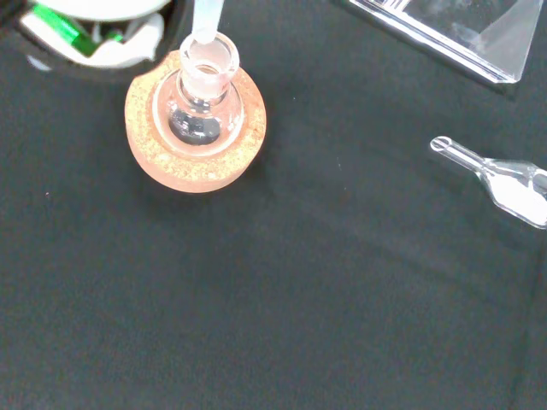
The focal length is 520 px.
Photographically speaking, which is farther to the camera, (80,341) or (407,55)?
(407,55)

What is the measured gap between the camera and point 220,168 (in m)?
0.29

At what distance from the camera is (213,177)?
11.46 inches

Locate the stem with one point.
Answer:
(204, 22)

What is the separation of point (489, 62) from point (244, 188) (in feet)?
0.70

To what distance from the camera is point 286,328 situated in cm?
31.1

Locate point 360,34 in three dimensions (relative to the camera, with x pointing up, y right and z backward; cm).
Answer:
(12.0, 5.9, -36.7)

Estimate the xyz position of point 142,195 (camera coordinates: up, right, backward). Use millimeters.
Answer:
(6, -78, -306)

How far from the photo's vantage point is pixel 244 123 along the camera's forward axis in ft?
0.99

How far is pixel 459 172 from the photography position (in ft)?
1.20

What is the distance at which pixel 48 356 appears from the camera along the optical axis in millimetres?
276

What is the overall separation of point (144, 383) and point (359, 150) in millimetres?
195

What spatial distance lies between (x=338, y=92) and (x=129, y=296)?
0.615 ft

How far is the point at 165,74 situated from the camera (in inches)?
11.43

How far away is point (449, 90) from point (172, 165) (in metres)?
0.21

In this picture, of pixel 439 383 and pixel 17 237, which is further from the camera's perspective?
pixel 439 383

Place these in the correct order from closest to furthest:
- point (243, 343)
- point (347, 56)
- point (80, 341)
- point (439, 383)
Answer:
point (80, 341) → point (243, 343) → point (439, 383) → point (347, 56)

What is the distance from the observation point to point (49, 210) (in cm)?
29.1
